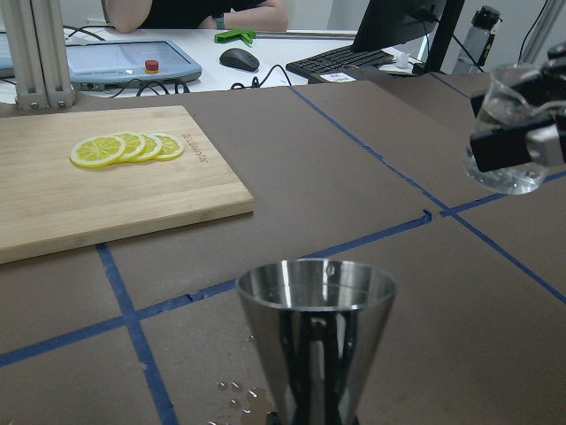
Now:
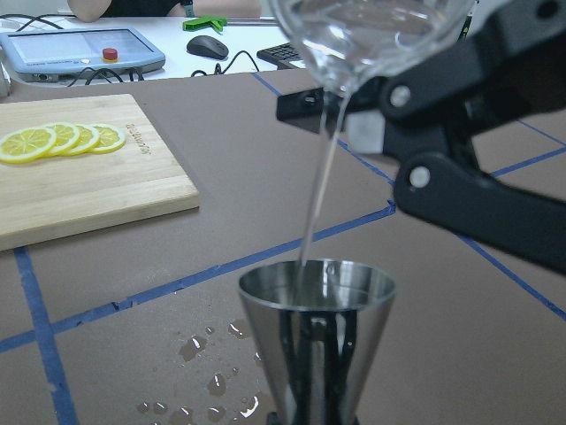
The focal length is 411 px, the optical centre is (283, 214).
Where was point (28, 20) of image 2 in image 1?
[72, 31]
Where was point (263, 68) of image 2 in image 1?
[296, 81]
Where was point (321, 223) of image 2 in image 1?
[364, 229]
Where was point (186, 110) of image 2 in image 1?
[232, 121]
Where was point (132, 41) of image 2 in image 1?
[170, 52]
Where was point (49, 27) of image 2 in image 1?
[90, 38]
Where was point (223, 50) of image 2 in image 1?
[254, 62]
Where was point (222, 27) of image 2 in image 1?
[251, 40]
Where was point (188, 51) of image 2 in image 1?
[221, 63]
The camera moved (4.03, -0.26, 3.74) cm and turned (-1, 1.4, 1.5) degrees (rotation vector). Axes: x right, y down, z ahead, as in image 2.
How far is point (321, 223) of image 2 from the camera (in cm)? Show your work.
Match in image 1: (364, 229)
Lens distortion: small
With the camera's turn undone = (364, 229) rotated by (1, -1.4, -1.5) degrees = (354, 220)
Parallax in x = 354 − 321 = 33 px
Pixels from centre = 354 − 283 = 71 px
Depth = (focal length × move right − pixels from centre × move ahead) ÷ parallax = (411 × 4.03 − 71 × 3.74) ÷ 33 = (1656.33 − 265.54) ÷ 33 = 1390.79 ÷ 33 = 42.1 cm
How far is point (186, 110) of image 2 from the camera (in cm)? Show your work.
Match in image 1: (232, 121)
Lens distortion: small
With the camera's turn undone = (232, 121) rotated by (1, -1.4, -1.5) degrees = (219, 115)
Parallax in x = 219 − 186 = 33 px
Pixels from centre = 219 − 283 = -64 px
Depth = (focal length × move right − pixels from centre × move ahead) ÷ parallax = (411 × 4.03 − (-64) × 3.74) ÷ 33 = (1656.33 − (-239.36)) ÷ 33 = 1895.69 ÷ 33 = 57.4 cm
